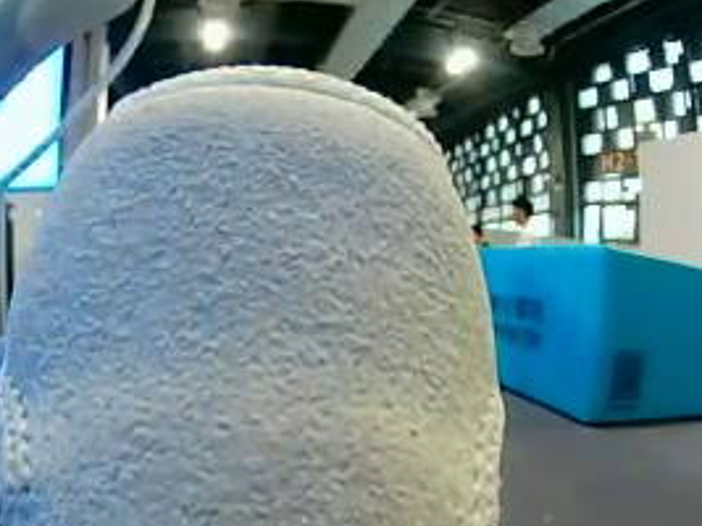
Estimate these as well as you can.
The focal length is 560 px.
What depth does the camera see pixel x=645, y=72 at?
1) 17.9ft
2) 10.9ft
1)
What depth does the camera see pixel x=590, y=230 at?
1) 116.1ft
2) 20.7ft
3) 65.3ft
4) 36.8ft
2)
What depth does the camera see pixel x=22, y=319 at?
0.2ft
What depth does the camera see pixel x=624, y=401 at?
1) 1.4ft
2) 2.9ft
1)
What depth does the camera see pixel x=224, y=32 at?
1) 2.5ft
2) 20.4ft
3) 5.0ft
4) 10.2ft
2)
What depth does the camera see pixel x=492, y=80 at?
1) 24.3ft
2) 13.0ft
1)
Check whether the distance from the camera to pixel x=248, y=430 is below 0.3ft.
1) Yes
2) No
1)
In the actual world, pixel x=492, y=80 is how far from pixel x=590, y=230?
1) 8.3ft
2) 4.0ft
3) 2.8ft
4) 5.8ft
1)
